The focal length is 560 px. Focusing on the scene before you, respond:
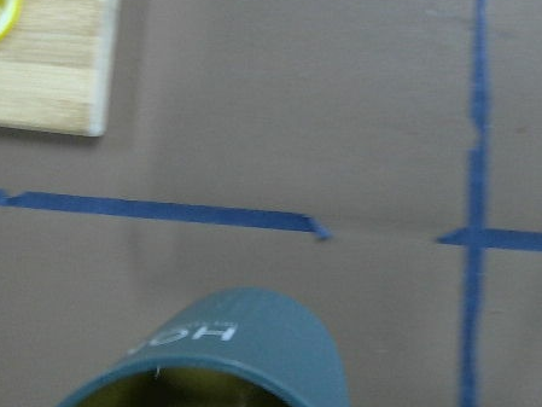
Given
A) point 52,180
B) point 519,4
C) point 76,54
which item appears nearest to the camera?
point 519,4

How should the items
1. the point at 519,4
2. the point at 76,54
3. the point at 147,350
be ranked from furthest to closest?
the point at 76,54, the point at 519,4, the point at 147,350

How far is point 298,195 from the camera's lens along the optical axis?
30.8 cm

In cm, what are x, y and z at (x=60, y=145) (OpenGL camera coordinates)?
(-12.3, 3.4, -33.4)

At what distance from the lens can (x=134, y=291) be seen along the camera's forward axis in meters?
0.327

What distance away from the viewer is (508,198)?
28.6 centimetres

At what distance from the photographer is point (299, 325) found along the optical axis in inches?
7.19

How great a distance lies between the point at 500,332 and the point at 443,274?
0.041 m

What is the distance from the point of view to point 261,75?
311mm

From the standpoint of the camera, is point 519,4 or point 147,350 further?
point 519,4

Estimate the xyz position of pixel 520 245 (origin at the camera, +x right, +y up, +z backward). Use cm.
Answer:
(13.0, -2.2, -28.5)

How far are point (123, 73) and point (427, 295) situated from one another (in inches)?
8.33

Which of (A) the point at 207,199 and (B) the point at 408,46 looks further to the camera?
(A) the point at 207,199

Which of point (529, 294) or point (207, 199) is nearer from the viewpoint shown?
point (529, 294)

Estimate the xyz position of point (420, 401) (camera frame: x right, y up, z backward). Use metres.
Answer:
(0.079, -0.104, -0.296)

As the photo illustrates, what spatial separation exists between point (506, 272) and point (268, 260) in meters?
0.126

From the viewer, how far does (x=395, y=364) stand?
0.298m

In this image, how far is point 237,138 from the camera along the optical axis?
31.4 cm

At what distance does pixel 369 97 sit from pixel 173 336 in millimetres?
189

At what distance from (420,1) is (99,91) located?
18.5 cm

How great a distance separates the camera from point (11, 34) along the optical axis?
323mm

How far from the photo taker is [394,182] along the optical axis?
29.7 centimetres

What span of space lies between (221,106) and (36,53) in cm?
10.9
